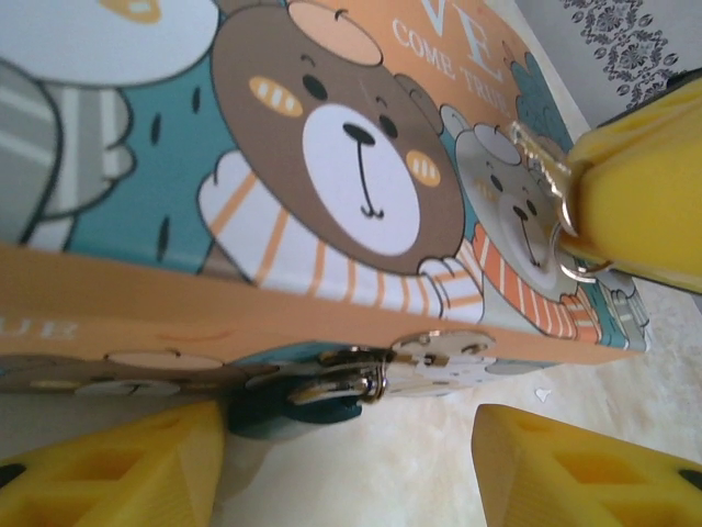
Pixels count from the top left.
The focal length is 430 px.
(1) Distance from camera: which is greater, the point at (636, 167) or the point at (398, 432)?
Solution: The point at (398, 432)
(2) camera distance: the point at (614, 419) less than the point at (301, 397)? Yes or no?
Solution: No
(3) Tell me the distance from the camera to the point at (260, 459).
Solution: About 0.112 meters
(4) Estimate depth: the point at (143, 85).
Solution: About 0.046 meters
(5) What's the z-distance of the point at (109, 236) from the camera?
Solution: About 0.037 meters
